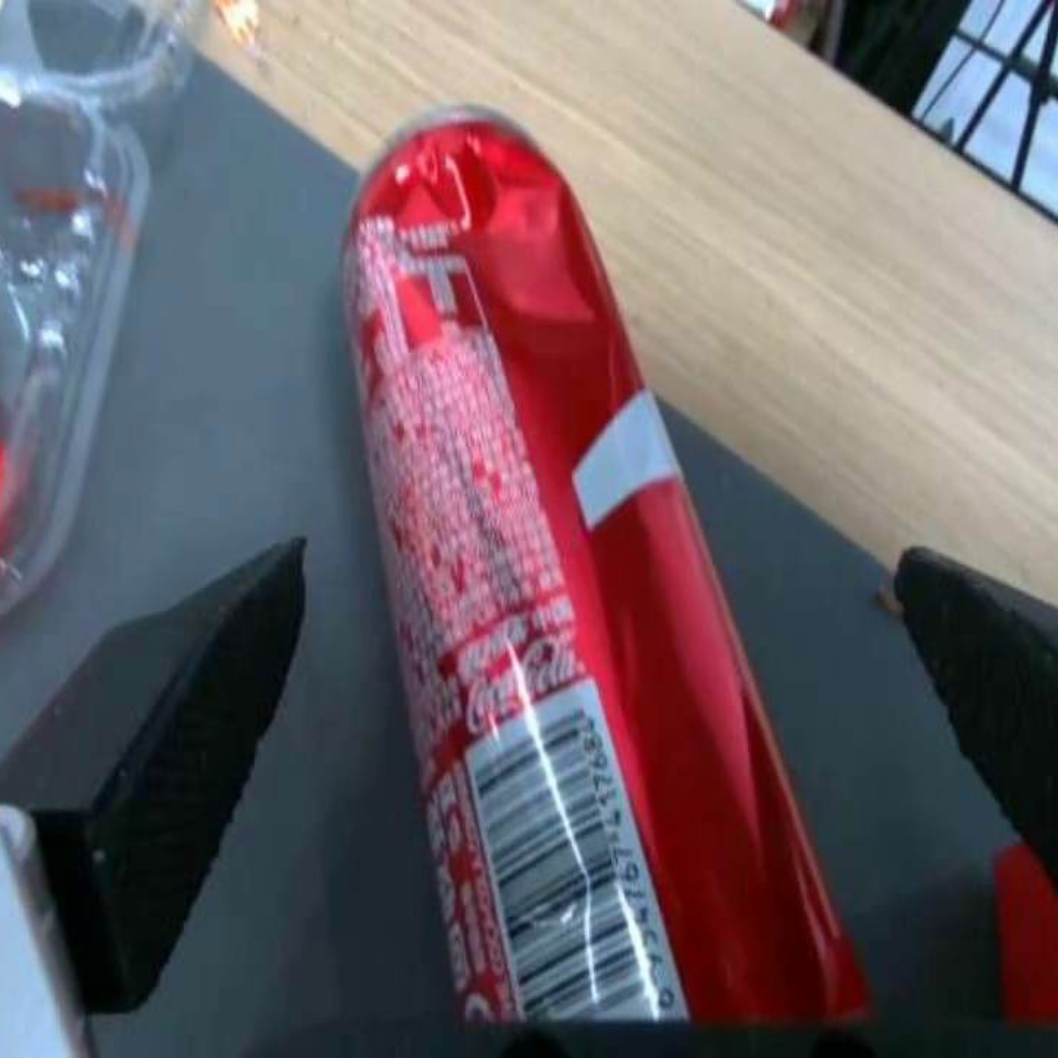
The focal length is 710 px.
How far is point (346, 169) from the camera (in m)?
0.217
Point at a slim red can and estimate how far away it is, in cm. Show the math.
Pixel: (538, 591)
Endpoints: (399, 653), (705, 542)
Size in pixels = sqrt((705 - 399)**2 + (653 - 542)**2) = 326 px
Actual size ~ 5.2 cm
Distance from the camera = focal length * actual size / size in pixels = 710 * 5.2 / 326 = 11.3 cm
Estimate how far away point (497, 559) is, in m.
0.108
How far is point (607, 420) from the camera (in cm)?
12.1
